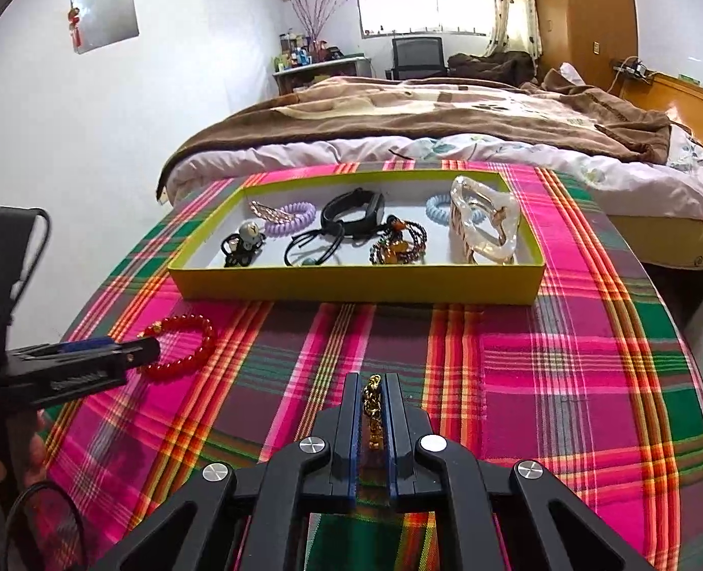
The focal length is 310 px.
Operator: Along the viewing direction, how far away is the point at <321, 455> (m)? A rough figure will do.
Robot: Roughly 0.07 meters from the viewpoint.
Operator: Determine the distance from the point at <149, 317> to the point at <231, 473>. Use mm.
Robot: Straight line: 236 millimeters.
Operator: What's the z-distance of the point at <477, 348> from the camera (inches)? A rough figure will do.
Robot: Depth: 7 inches.
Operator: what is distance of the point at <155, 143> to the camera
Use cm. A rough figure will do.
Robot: Depth: 128 centimeters.
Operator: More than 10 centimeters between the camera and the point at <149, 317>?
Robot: yes
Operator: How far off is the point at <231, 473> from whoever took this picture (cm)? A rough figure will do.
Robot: The depth is 6 centimeters.
